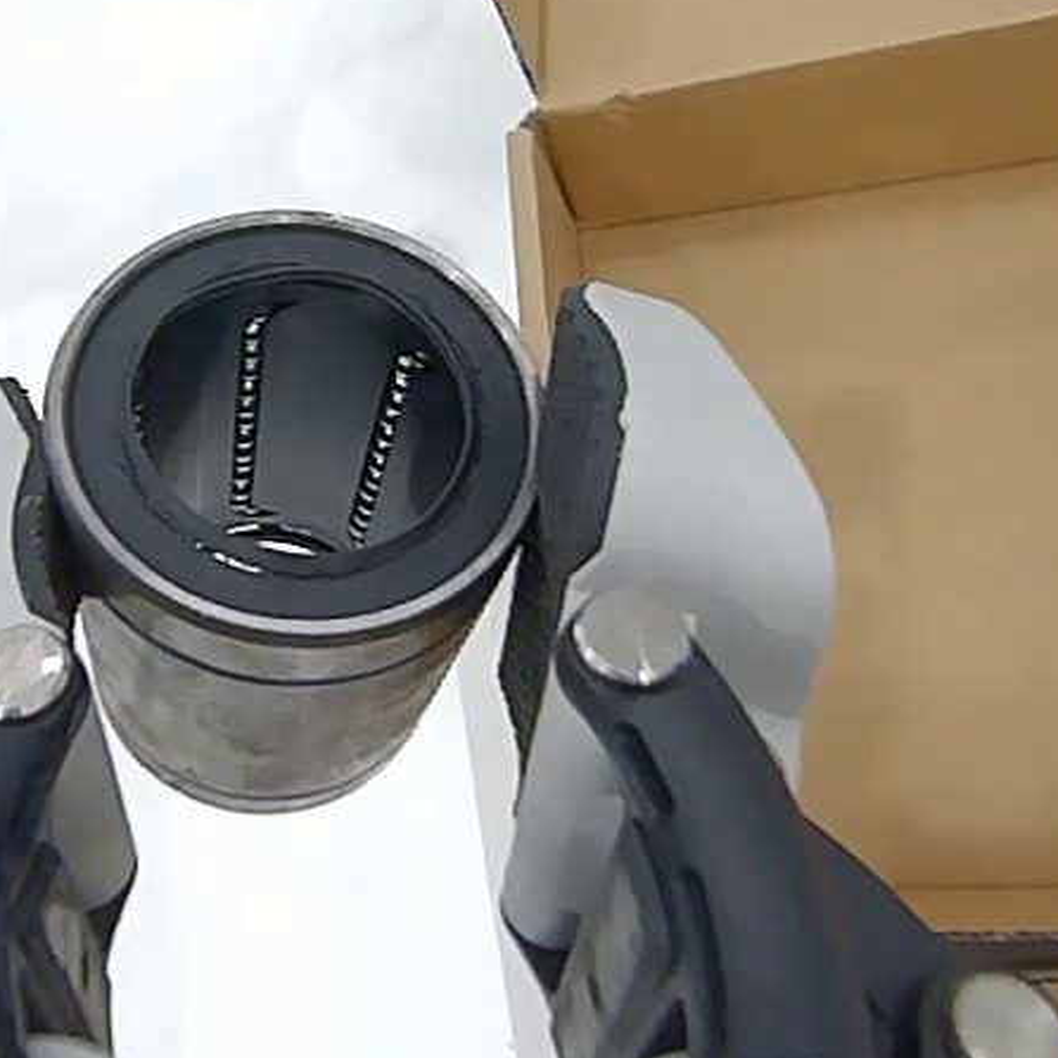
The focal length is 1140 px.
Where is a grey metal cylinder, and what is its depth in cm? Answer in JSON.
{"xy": [290, 425], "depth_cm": 13.7}
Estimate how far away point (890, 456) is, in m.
0.321
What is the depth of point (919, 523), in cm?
31.3
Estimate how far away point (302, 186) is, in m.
0.415
